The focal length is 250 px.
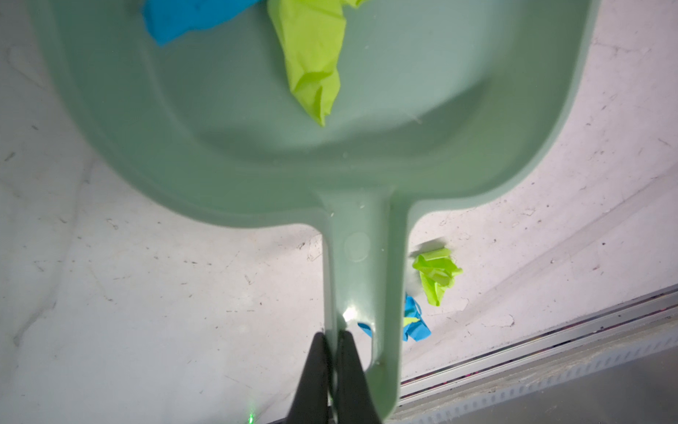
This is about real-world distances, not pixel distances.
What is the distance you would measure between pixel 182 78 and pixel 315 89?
45mm

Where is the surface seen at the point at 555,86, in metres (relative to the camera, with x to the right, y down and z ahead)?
(0.072, -0.039, 0.082)

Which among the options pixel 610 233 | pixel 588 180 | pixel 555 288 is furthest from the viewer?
pixel 555 288

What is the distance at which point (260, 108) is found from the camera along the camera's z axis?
3.51 inches

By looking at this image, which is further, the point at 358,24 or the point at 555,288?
the point at 555,288

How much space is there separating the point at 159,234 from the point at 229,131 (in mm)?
70

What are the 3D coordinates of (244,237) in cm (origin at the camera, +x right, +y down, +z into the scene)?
(-5.0, 1.3, 13.0)

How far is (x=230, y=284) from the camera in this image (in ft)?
0.476

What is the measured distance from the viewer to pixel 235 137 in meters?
0.090

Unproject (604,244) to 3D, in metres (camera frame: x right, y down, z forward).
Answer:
(0.186, 0.021, 0.177)

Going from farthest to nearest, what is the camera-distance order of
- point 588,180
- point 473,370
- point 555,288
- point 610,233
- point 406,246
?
point 473,370
point 555,288
point 610,233
point 588,180
point 406,246

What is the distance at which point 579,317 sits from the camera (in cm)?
23.4

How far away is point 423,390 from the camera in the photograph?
267 millimetres

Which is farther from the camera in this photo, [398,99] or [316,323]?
[316,323]

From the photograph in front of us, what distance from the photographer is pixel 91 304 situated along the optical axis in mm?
138

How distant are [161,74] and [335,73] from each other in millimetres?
57

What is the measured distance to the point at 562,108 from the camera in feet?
0.263

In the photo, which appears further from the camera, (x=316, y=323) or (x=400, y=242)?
(x=316, y=323)

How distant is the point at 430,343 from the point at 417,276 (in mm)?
83

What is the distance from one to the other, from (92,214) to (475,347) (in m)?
0.286

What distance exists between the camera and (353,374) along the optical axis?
0.073 meters

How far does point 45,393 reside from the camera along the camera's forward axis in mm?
173

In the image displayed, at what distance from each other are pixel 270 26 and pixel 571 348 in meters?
0.377
